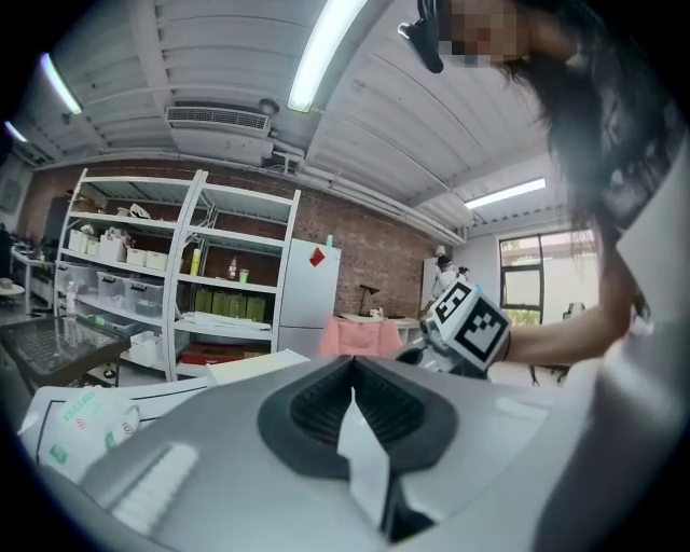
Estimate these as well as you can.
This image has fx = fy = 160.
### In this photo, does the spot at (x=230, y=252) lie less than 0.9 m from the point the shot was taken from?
no

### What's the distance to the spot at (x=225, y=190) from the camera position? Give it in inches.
46.6 in

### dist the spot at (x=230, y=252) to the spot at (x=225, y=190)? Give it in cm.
78.8 cm

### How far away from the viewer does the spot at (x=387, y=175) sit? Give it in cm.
222.4 cm

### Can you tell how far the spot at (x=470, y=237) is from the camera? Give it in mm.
3346 mm

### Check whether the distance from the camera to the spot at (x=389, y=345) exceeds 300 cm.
no

